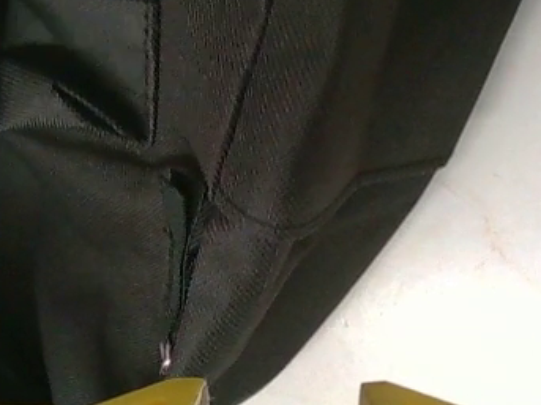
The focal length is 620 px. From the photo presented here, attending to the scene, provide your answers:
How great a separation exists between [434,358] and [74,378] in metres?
0.141

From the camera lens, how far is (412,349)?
22.8 cm

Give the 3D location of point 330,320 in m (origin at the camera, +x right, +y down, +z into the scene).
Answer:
(0.024, 0.047, 0.250)

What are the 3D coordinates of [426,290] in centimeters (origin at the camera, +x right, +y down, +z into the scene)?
(5.5, 3.1, 21.8)

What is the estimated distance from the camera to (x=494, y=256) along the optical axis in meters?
0.199

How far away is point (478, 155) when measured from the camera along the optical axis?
0.194m

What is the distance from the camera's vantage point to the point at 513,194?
0.190 m

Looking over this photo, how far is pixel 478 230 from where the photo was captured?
0.656 feet

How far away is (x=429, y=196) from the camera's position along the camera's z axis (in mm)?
208

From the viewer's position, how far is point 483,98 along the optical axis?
0.616 feet

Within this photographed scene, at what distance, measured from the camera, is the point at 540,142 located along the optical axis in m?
0.181

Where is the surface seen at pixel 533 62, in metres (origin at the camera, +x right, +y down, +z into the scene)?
(0.076, -0.041, 0.176)

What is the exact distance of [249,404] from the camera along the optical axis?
0.970 feet
